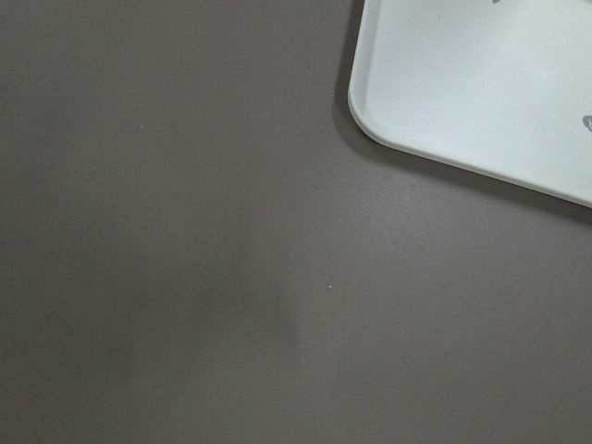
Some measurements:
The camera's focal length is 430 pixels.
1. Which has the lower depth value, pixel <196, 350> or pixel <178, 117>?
pixel <196, 350>
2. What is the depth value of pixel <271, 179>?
around 26.0 cm
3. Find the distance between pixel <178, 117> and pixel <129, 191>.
around 5.5 cm
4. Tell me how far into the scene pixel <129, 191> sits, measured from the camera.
around 23.8 cm
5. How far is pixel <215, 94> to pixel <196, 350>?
around 15.4 cm
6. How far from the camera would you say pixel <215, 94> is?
around 27.0 cm
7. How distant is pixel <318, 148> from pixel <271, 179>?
around 3.9 cm
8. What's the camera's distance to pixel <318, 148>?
around 27.4 cm
